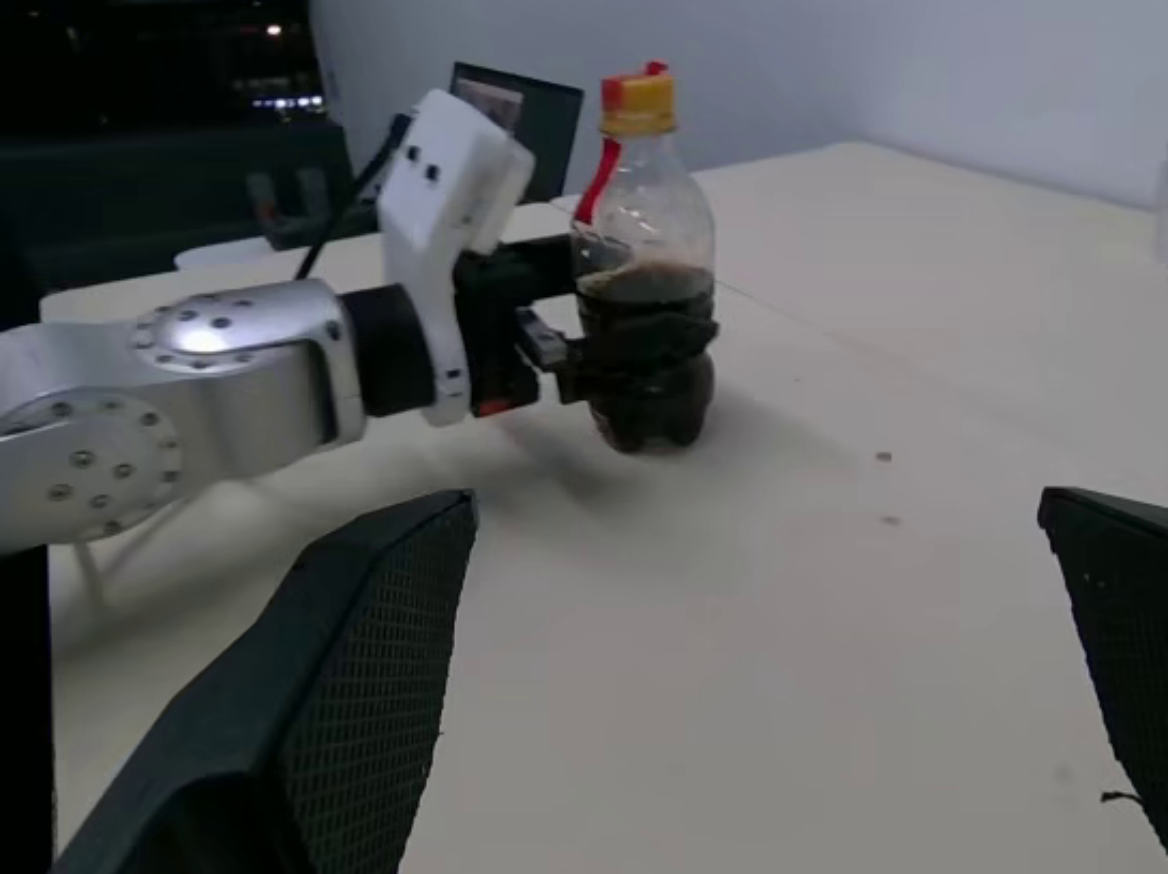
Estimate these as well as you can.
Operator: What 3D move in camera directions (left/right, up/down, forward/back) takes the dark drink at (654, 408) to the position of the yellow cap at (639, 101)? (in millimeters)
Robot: 4 mm left, 116 mm up and 47 mm back
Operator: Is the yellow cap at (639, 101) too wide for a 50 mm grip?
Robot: no
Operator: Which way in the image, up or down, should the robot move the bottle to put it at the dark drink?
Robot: down
